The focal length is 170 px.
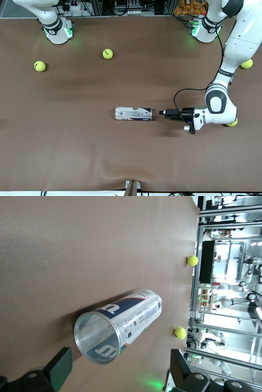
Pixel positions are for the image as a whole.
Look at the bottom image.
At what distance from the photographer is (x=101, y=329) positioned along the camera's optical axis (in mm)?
244

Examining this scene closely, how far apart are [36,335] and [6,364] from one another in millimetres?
37

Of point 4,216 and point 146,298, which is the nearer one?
point 4,216

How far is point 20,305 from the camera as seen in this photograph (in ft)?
0.56

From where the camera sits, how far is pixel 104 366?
1.061ft

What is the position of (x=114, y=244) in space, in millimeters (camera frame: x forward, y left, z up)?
(308, 31, 92)

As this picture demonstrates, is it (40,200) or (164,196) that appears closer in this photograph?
(40,200)

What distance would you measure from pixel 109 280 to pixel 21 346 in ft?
0.56

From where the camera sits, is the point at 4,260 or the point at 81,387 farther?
the point at 81,387

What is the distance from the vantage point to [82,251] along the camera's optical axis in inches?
9.42

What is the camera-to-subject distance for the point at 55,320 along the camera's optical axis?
209 mm

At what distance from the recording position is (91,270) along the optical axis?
26.1 cm

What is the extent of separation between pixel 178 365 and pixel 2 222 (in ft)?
0.62

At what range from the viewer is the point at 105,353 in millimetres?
234

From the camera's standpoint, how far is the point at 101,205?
0.863 feet

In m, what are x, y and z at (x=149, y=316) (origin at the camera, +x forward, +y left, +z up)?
(0.307, -0.033, -0.042)

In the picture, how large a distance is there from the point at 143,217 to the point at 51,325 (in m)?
0.33
